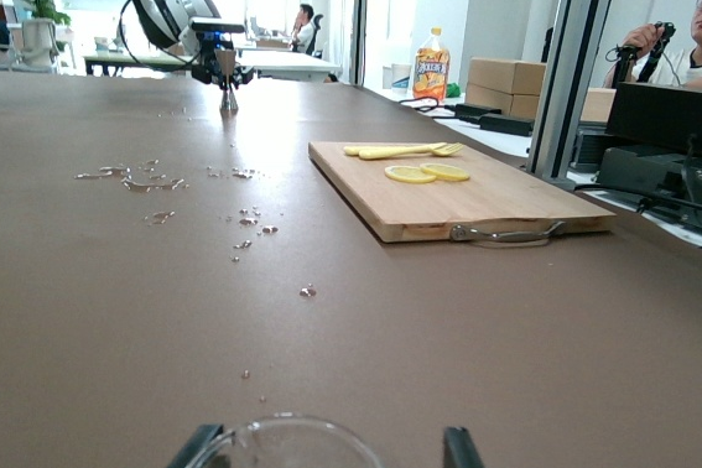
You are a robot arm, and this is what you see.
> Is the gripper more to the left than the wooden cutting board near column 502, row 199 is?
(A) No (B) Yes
(B)
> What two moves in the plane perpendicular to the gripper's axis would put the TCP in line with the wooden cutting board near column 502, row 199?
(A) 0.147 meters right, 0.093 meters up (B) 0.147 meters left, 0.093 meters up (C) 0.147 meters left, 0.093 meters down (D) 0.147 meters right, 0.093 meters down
(A)
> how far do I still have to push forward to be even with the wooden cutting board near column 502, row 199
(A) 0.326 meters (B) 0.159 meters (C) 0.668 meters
(A)
